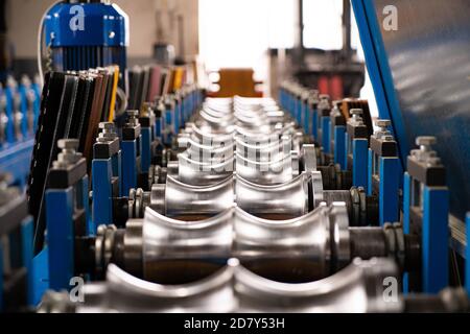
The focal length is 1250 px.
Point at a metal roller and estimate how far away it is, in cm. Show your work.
Position in the image: (237, 293)
Opposite edges: (43, 303), (400, 300)
Span in pixels = sqrt((400 - 43)^2 + (303 - 300)^2) = 357 px
True span: about 40.8 cm
Distance from the camera = focal length * true span / span in pixels = 1250 * 40.8 / 357 = 142.9 cm
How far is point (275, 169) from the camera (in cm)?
207.7
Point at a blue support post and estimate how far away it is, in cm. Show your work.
Position in the image: (436, 239)
Opposite edges: (435, 292), (436, 187)
Span in pixels = sqrt((436 - 435)^2 + (292 - 187)^2) = 105 px
True span: about 13.6 cm
Distance from the camera = focal length * true span / span in pixels = 1250 * 13.6 / 105 = 161.9 cm
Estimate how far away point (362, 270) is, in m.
1.437
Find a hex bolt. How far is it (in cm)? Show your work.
Position in the image: (67, 152)
Opposite edges: (62, 167), (73, 139)
Span in pixels = sqrt((73 - 62)^2 + (167 - 139)^2) = 30 px
True span: about 4.1 cm
Distance from the camera = focal length * true span / span in pixels = 1250 * 4.1 / 30 = 170.8 cm
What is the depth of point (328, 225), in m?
1.636
